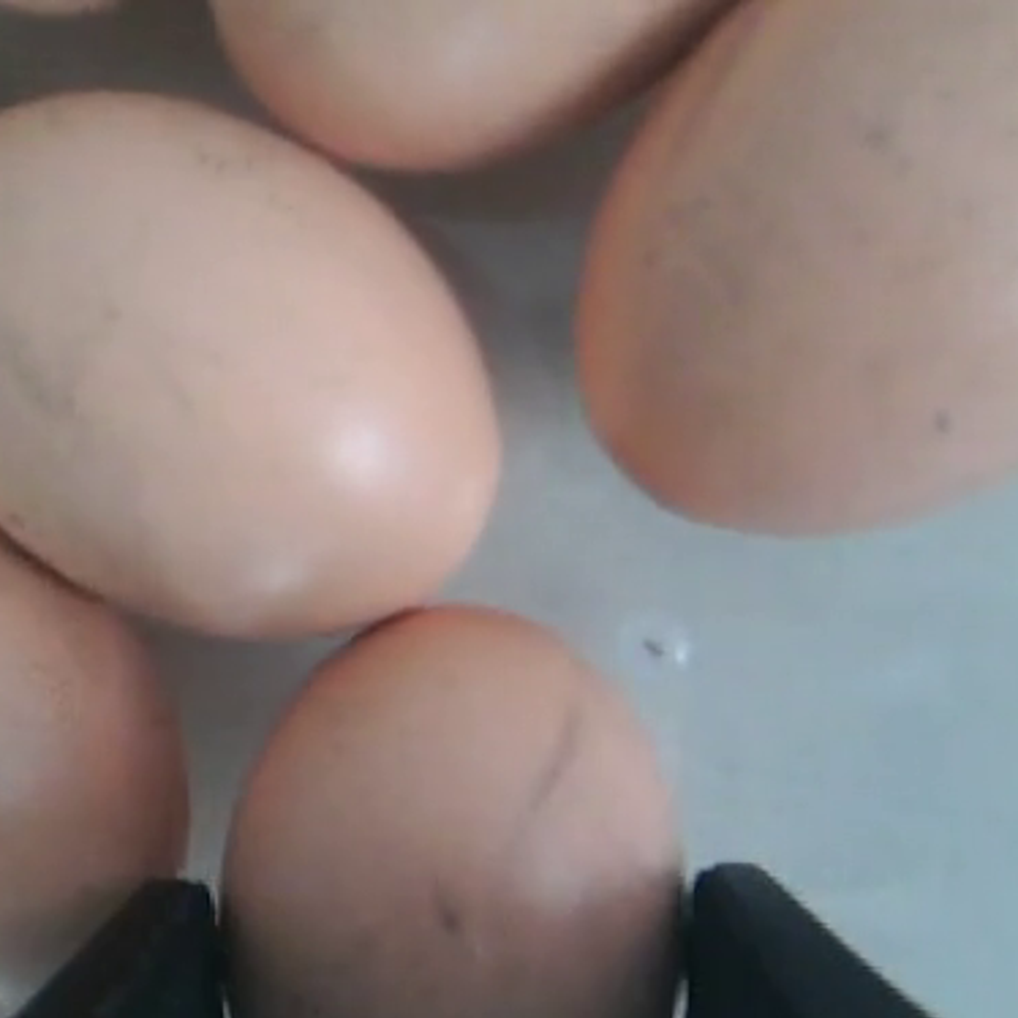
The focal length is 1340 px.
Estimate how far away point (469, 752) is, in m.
0.108
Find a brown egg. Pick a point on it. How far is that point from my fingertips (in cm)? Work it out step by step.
Where the fingertips would meet: pixel (451, 977), depth ≈ 12.0 cm
Brown egg: pixel (453, 883), depth ≈ 10.4 cm
Ahead = object depth − fingertip depth = 10.4 − 12.0 = -1.6 cm
Right of the fingertips ≈ 0.0 cm
Down from the fingertips ≈ -1.2 cm
Distance = √(ahead² + right² + down²) = √((-1.6)² + 0.0² + (-1.2)²) = 2.0 cm
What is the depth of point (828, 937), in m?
0.101
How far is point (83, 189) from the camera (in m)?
0.107
